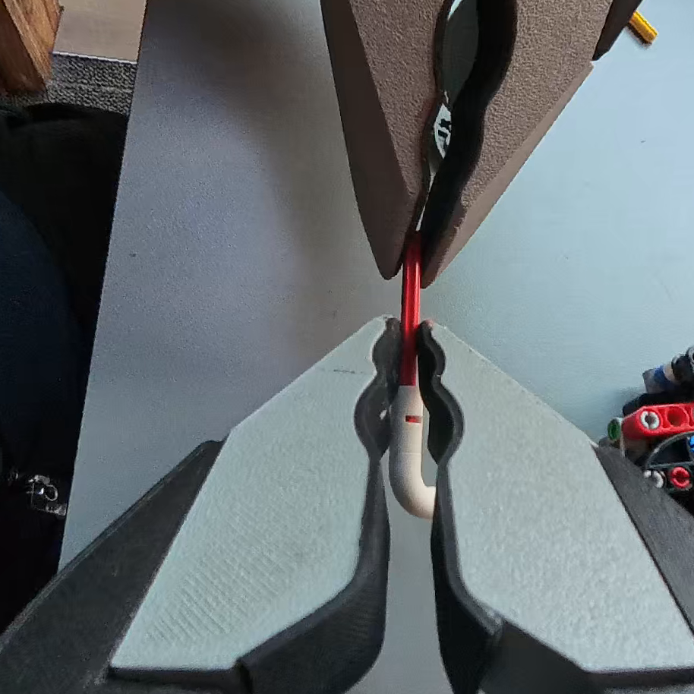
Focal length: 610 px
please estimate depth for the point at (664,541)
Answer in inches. About 2.9 inches
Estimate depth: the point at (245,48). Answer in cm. About 22.5 centimeters
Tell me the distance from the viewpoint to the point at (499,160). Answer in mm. About 139 millimeters
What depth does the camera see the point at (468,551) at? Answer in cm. About 7.4 centimeters
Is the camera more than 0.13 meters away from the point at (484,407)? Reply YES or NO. NO
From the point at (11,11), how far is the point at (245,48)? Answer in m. About 0.902 meters
